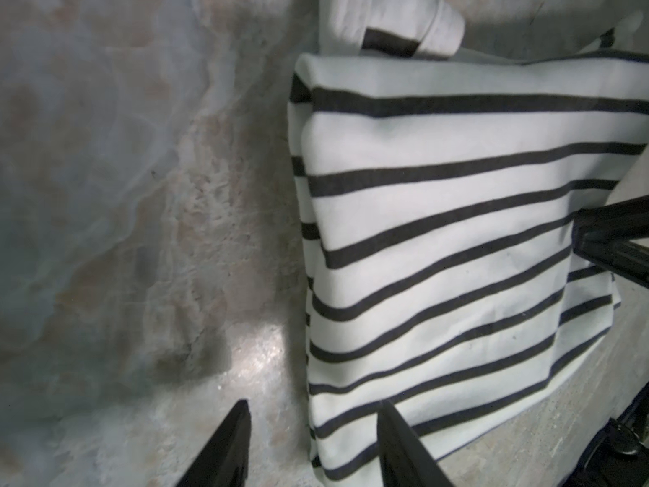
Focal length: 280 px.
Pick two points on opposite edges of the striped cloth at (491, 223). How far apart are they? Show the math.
True size ≈ 14.7 cm
Opposite edges: (488, 64), (495, 426)
Size in the image = √((495 - 488)² + (426 - 64)²) = 362 px
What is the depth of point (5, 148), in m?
0.07
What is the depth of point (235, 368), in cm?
10.9
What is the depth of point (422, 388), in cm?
12.5
